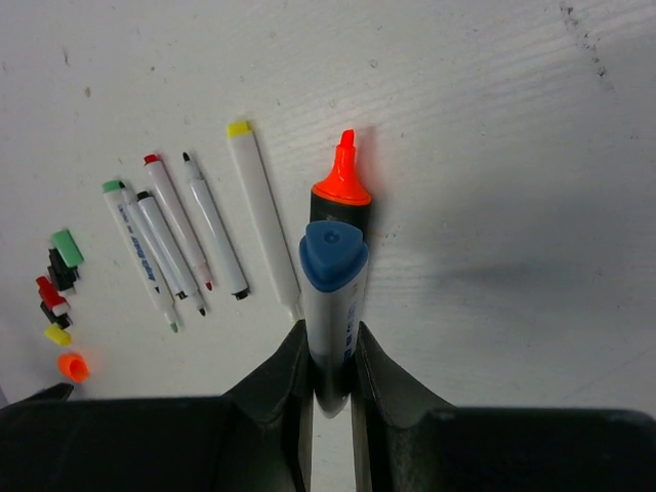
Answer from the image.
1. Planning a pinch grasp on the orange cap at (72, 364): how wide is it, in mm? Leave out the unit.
24
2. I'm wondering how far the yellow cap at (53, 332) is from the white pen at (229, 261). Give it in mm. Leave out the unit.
308
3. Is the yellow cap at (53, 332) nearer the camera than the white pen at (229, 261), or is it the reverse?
white pen
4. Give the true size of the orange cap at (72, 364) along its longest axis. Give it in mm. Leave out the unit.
34
